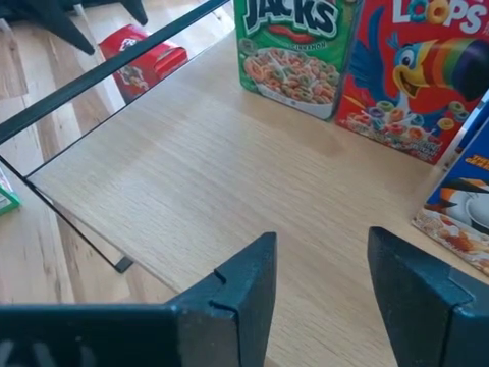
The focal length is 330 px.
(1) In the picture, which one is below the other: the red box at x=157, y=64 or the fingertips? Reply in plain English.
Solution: The fingertips appear below the red box at x=157, y=64 in the picture.
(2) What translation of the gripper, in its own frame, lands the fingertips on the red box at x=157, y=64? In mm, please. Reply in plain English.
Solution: The fingertips need to go 138 mm to the left, 52 mm up and 230 mm forward.
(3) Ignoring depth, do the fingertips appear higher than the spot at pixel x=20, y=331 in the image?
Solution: Yes.
